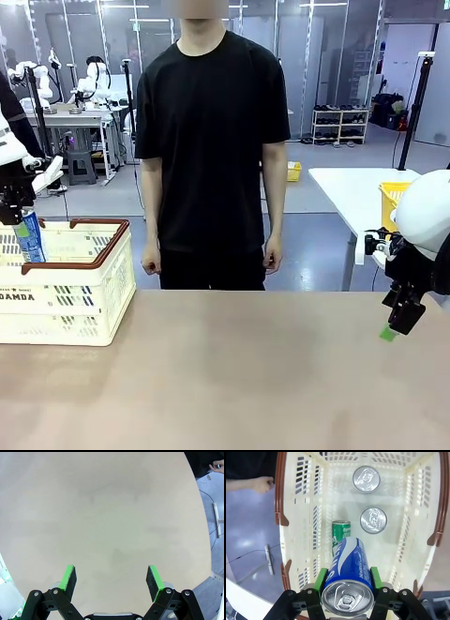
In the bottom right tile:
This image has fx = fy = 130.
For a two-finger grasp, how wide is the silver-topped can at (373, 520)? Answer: Around 50 mm
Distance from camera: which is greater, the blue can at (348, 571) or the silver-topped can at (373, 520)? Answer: The silver-topped can
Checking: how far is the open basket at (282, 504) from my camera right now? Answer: Around 180 mm
